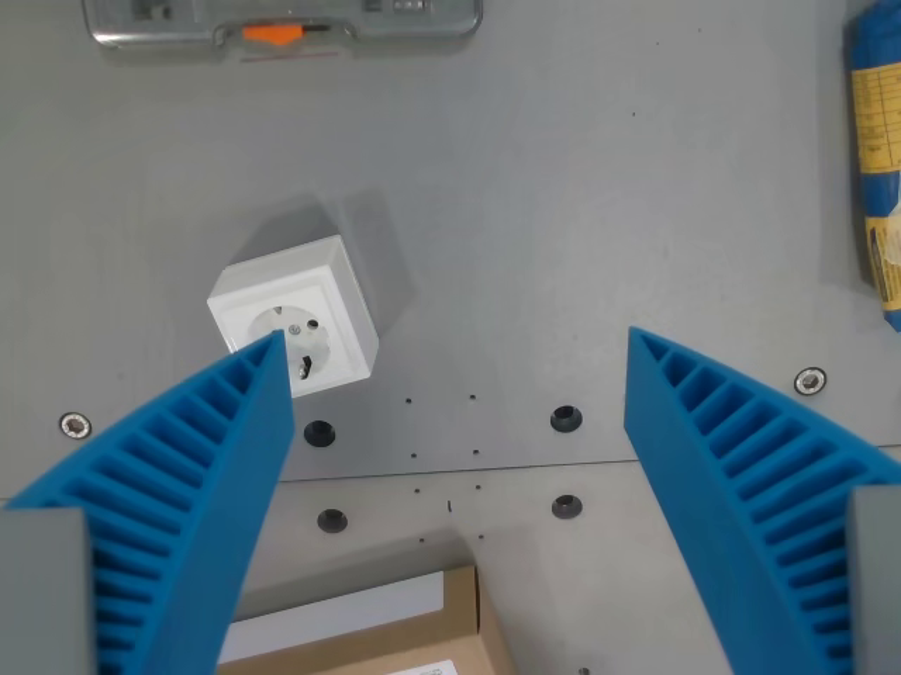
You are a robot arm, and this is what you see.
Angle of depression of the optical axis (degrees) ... 65°
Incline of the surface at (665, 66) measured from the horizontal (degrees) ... 0°
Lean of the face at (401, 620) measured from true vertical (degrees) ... 2°
